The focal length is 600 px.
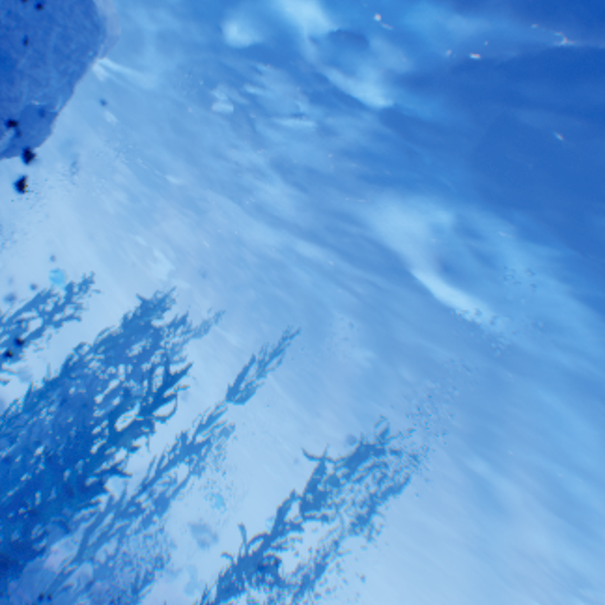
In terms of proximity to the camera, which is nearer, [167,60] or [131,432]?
[131,432]

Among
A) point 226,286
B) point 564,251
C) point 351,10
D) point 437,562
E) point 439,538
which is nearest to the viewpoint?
point 351,10

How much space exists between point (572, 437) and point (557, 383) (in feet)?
6.96

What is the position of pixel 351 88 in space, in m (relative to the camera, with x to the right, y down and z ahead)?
(1.11, -4.90, 13.18)

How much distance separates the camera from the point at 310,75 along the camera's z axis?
13.7 metres

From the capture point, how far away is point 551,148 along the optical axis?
36.4ft

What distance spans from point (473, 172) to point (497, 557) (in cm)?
2006

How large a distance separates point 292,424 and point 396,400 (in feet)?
45.7

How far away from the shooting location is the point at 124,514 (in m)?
12.4

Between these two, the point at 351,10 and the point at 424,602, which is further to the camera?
the point at 424,602

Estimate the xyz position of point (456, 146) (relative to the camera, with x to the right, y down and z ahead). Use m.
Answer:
(3.13, -3.30, 12.50)

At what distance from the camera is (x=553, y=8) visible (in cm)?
909

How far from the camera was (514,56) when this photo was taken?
33.2 ft

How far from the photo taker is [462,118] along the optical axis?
38.9 ft

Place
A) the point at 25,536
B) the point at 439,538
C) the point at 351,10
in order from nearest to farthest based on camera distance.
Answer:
the point at 25,536, the point at 351,10, the point at 439,538

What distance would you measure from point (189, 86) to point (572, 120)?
1154 centimetres

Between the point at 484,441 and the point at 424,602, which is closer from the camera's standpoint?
the point at 484,441

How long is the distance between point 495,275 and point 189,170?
483 inches

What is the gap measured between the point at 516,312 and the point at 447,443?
932 centimetres

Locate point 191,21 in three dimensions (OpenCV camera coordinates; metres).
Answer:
(-3.07, -7.80, 15.23)

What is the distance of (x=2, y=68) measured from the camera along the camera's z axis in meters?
10.6

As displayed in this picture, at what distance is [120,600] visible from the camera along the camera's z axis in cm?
1337

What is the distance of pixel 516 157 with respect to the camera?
11.7 metres
